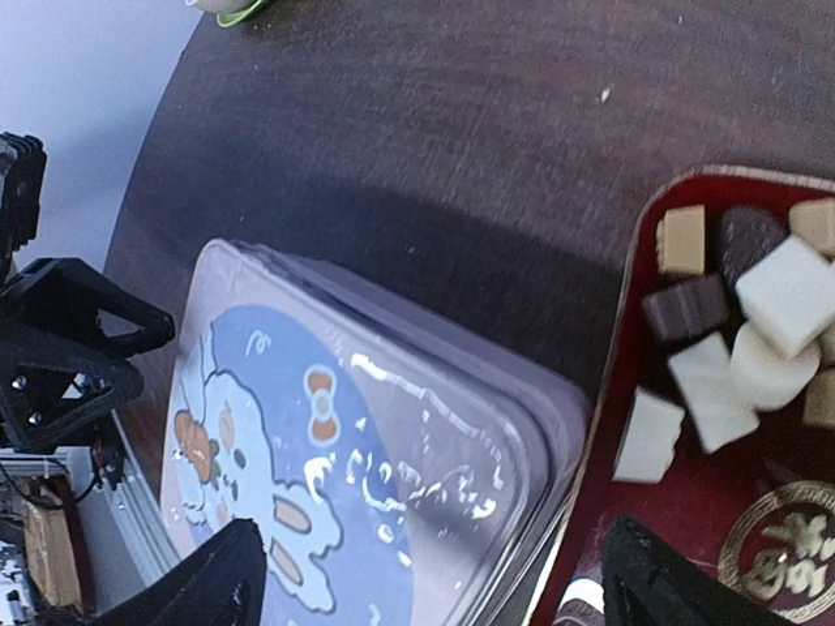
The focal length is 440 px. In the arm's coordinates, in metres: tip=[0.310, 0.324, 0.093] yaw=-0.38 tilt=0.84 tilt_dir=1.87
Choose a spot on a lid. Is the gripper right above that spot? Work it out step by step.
Lid: pixel (389, 475)
Going straight down, the gripper lands at: (459, 533)
Error right in the image ≈ -0.022 m
Error up in the image ≈ 0.014 m
Image right, in the arm's axes = (cos(yaw), sin(yaw)) = (cos(-0.38), sin(-0.38)) = (0.929, -0.371)
Image up, in the arm's axes = (-sin(yaw), cos(yaw)) = (0.371, 0.929)
Move = error right · image right + error up · image up = -0.022 · (0.929, -0.371) + 0.014 · (0.371, 0.929) = (-0.015, 0.021) m
Goal = tip + move = (0.310, 0.324) + (-0.015, 0.021) = (0.295, 0.345) m
Distance to move = √((-0.015)² + 0.021²) = 0.026 m
Lined up (within 0.02 m)? 0.026 ≥ 0.02, so no
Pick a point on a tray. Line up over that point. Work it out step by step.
Tray: pixel (711, 507)
Going straight down, the gripper lands at: (459, 533)
Error right in the image ≈ 0.062 m
Error up in the image ≈ -0.009 m (as if seen from straight overhead; perspective puts the point's pixel above the landing spot)
Image right, in the arm's axes = (cos(yaw), sin(yaw)) = (cos(-0.38), sin(-0.38)) = (0.929, -0.371)
Image up, in the arm's axes = (-sin(yaw), cos(yaw)) = (0.371, 0.929)
Move = error right · image right + error up · image up = 0.062 · (0.929, -0.371) + (-0.009) · (0.371, 0.929) = (0.054, -0.031) m
Goal = tip + move = (0.310, 0.324) + (0.054, -0.031) = (0.364, 0.293) m
Distance to move = √(0.054² + (-0.031)²) = 0.062 m
Lined up before moving (within 0.02 m)? 0.062 ≥ 0.02, so no
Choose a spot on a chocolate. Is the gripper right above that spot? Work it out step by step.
Chocolate: pixel (692, 307)
Going straight down, the gripper lands at: (459, 533)
Error right in the image ≈ 0.058 m
Error up in the image ≈ 0.058 m
Image right, in the arm's axes = (cos(yaw), sin(yaw)) = (cos(-0.38), sin(-0.38)) = (0.929, -0.371)
Image up, in the arm's axes = (-sin(yaw), cos(yaw)) = (0.371, 0.929)
Move = error right · image right + error up · image up = 0.058 · (0.929, -0.371) + 0.058 · (0.371, 0.929) = (0.075, 0.032) m
Goal = tip + move = (0.310, 0.324) + (0.075, 0.032) = (0.385, 0.356) m
Distance to move = √(0.075² + 0.032²) = 0.082 m
Lined up (within 0.02 m)? 0.082 ≥ 0.02, so no
